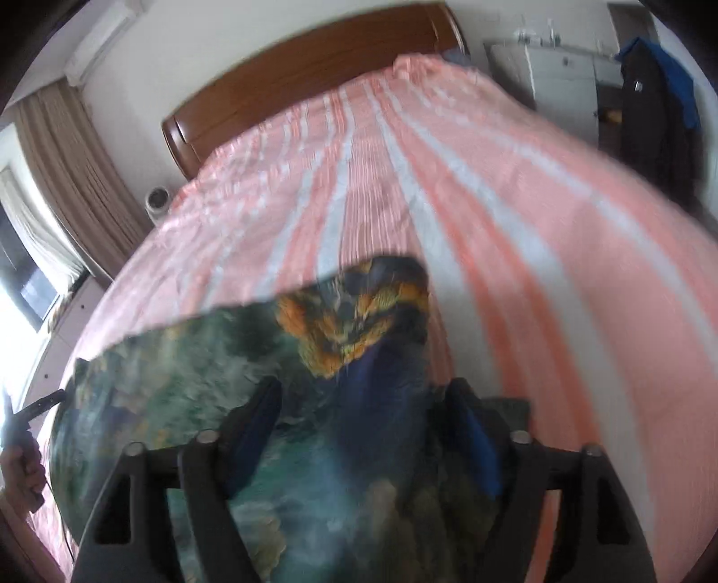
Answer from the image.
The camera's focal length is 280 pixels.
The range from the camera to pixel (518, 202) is 24.9 cm.
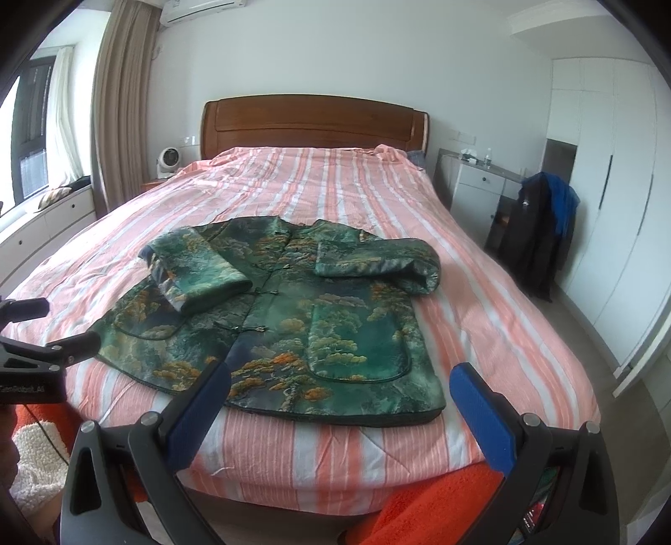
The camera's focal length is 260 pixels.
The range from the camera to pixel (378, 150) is 176.7 cm.
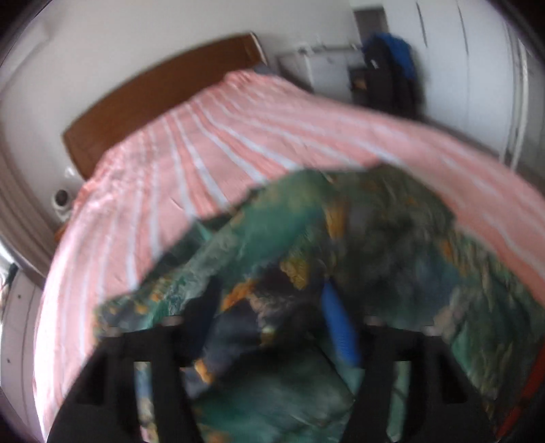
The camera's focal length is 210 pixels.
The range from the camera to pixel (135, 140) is 118.5 cm.
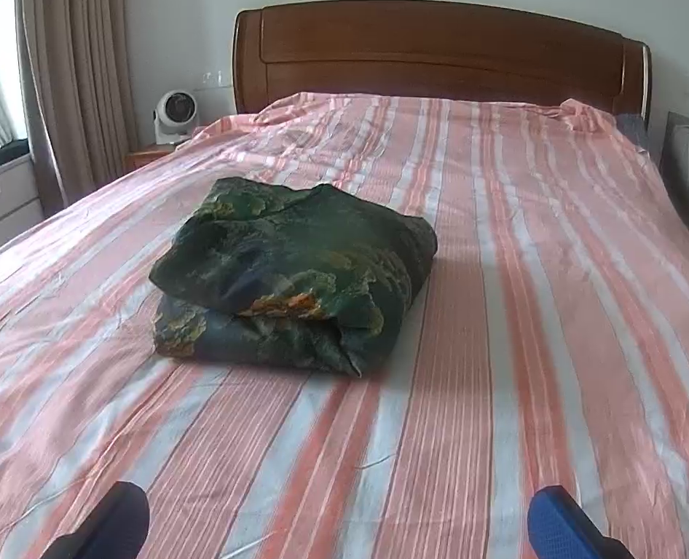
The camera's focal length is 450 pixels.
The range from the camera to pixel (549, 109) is 159.3 cm.
